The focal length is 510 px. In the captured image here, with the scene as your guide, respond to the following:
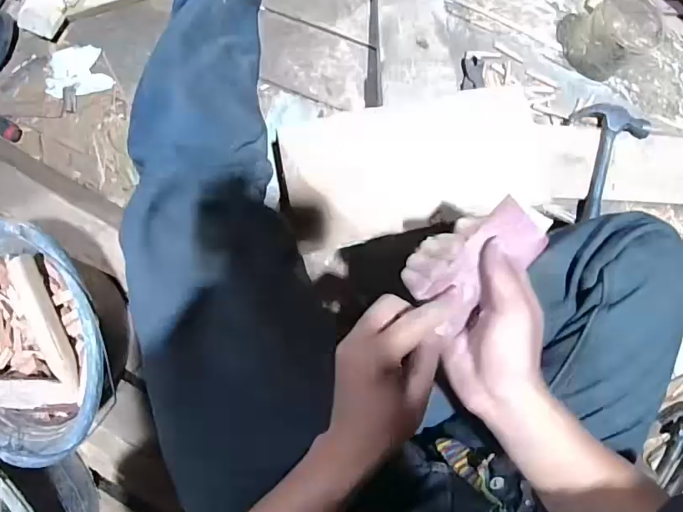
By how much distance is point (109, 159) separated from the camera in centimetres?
71.9

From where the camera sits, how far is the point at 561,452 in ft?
1.074

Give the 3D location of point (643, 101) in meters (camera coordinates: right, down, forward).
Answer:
(0.479, -0.254, 0.690)

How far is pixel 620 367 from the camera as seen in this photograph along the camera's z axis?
420mm

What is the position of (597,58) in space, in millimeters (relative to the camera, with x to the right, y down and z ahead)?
(382, -306, 665)

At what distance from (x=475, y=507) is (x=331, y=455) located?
0.552 feet

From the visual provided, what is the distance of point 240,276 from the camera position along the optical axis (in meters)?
0.387

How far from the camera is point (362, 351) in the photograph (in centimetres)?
34.1

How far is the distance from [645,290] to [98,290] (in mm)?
603

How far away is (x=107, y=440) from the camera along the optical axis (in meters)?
0.595

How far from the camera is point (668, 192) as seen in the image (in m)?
0.672

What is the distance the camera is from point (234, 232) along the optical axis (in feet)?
1.293

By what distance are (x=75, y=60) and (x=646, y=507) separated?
95.0cm

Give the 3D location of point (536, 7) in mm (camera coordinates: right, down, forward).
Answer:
(299, -399, 702)

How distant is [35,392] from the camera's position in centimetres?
44.5

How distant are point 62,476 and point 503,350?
0.539 m

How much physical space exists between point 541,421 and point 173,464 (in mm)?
320
